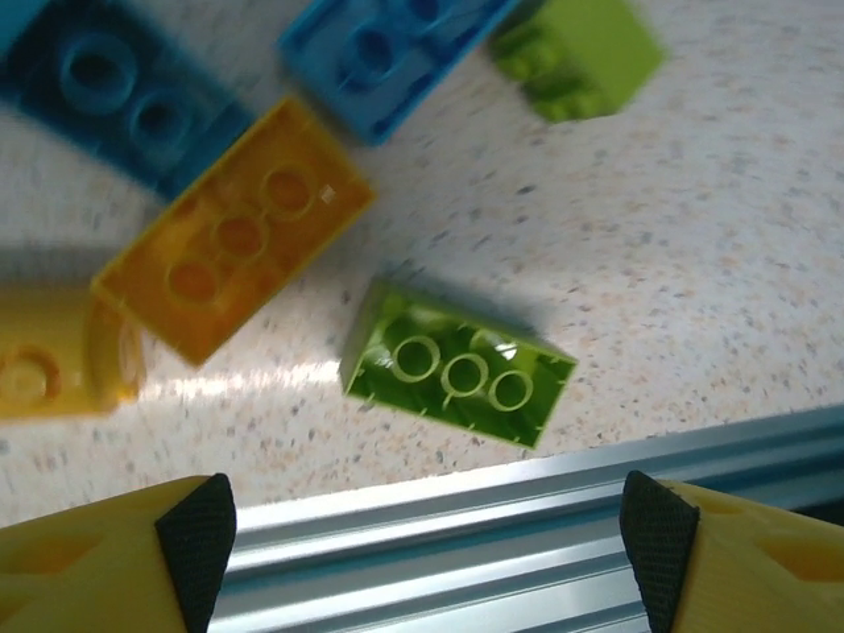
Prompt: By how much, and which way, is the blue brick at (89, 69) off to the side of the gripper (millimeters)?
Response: 70 mm to the left.

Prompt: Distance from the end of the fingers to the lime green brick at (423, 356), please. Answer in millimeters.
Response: 58 mm.

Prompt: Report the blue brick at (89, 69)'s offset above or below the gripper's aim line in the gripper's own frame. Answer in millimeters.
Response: 71 mm up.

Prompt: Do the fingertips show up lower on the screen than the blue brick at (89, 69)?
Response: Yes.

